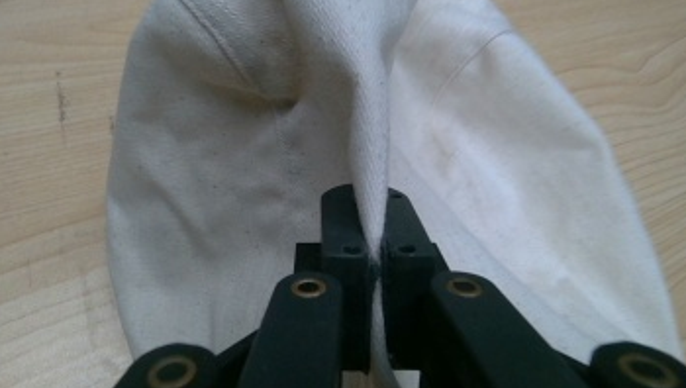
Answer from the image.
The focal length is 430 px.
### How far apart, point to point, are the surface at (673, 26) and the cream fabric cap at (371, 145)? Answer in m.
0.293 m

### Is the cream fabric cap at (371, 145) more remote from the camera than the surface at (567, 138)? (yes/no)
no

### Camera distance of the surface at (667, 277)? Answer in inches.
8.0 in

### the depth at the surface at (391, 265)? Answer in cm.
8.0 cm

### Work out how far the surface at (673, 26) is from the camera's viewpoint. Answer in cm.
28.3 cm

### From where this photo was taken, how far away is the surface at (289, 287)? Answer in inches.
2.9 in

